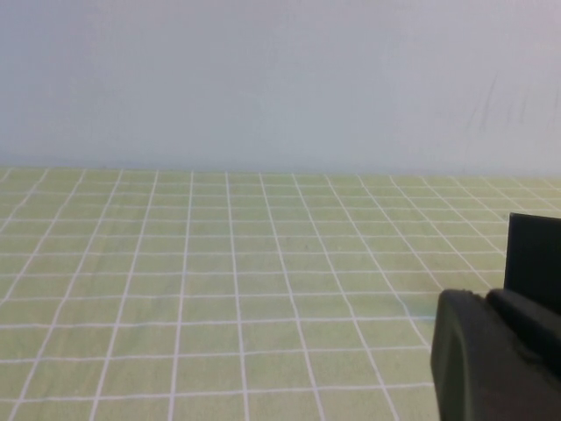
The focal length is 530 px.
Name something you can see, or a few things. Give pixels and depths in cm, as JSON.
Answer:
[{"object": "case", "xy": [532, 261], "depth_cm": 42.0}]

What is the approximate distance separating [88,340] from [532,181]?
0.69 meters

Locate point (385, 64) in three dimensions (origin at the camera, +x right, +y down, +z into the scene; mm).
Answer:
(149, -212, 734)

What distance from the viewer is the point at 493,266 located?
55.7 cm

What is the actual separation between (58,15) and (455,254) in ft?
1.82

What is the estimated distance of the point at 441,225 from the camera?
0.65 m

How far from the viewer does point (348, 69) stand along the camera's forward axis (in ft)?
2.40

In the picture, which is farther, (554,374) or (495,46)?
(495,46)

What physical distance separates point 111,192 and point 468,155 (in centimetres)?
52.6

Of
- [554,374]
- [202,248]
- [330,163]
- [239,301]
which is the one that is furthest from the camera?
[330,163]

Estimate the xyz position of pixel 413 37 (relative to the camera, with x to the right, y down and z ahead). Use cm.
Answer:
(18.4, -24.4, 71.9)

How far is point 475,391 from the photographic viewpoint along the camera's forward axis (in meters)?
0.07

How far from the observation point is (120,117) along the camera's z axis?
28.95 inches

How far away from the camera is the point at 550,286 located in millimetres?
412

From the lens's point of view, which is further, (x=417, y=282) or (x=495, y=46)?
(x=495, y=46)

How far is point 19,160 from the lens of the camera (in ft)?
2.46

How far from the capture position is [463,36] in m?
0.72

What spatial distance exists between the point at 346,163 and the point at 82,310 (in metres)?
0.47
